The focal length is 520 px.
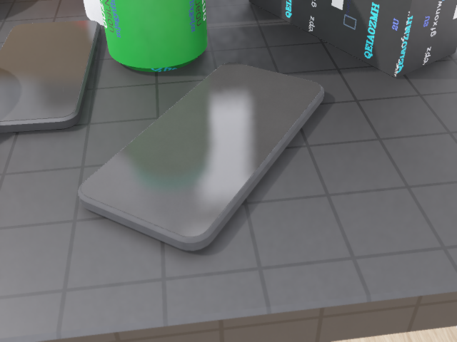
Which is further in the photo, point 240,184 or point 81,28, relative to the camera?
point 81,28

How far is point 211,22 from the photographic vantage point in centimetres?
41.9

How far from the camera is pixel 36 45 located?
0.374m

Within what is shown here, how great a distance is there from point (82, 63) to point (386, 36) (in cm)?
20.2

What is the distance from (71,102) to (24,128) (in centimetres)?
3.2

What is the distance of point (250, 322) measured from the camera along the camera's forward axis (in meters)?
0.210

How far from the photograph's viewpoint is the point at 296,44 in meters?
0.385

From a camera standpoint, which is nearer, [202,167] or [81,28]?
[202,167]

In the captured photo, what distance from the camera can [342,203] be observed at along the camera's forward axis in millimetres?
253

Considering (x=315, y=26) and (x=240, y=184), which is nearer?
(x=240, y=184)

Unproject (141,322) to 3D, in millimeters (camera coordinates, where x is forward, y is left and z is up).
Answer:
(203, 34, -59)

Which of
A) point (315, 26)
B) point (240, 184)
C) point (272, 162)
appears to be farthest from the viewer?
point (315, 26)

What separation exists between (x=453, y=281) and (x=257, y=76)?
0.577ft

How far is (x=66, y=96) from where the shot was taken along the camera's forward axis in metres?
0.320

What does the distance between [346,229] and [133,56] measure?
7.46 inches

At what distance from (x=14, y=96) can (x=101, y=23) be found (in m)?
0.126

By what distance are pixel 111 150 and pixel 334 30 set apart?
0.187 meters

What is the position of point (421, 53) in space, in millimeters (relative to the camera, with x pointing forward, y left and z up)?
(345, -128, 78)

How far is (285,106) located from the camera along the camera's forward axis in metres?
0.305

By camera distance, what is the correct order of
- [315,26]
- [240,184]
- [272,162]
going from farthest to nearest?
1. [315,26]
2. [272,162]
3. [240,184]

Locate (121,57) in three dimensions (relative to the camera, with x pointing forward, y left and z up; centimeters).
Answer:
(35.2, 7.2, 7.7)

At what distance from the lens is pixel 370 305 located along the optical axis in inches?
8.36

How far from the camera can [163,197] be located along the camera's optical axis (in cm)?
24.7
